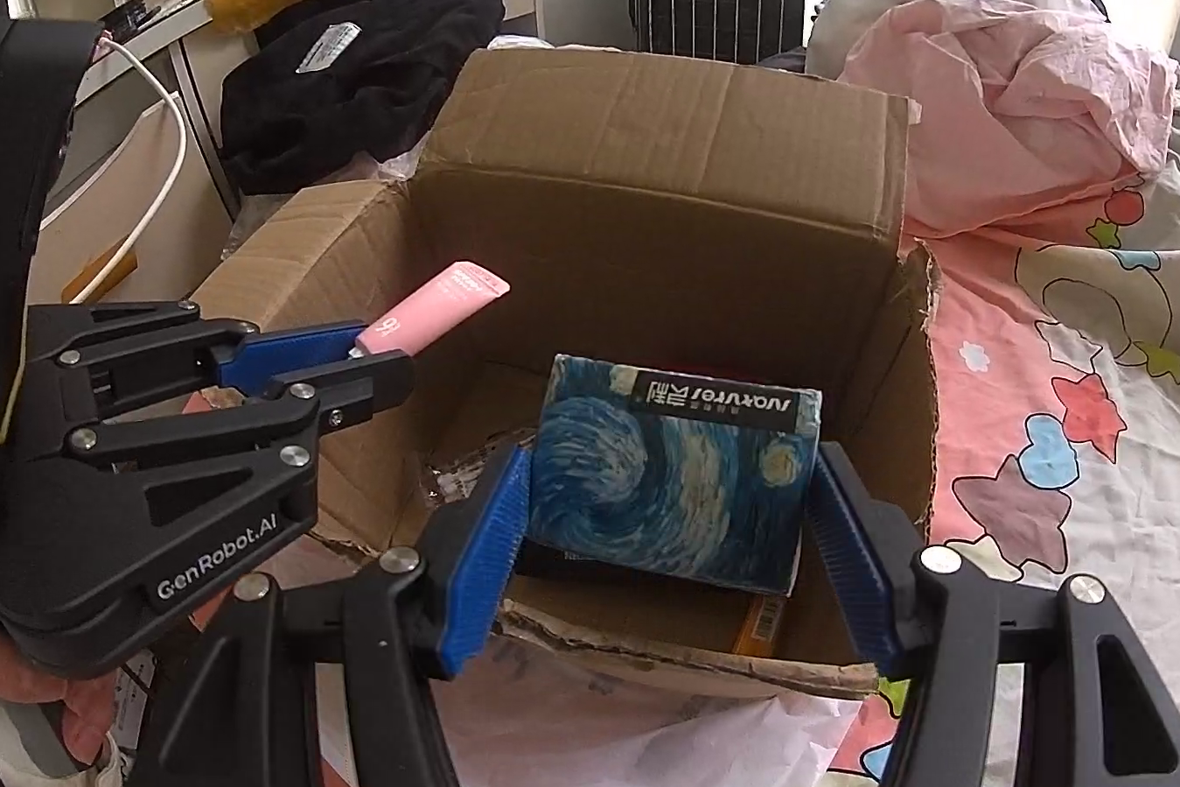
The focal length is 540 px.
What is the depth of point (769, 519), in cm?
10.4
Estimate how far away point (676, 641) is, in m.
0.234
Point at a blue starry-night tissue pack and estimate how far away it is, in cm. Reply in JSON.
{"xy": [659, 472], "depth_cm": 11.2}
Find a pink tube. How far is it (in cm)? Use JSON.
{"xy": [464, 286], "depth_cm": 18.0}
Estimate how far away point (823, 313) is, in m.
0.235
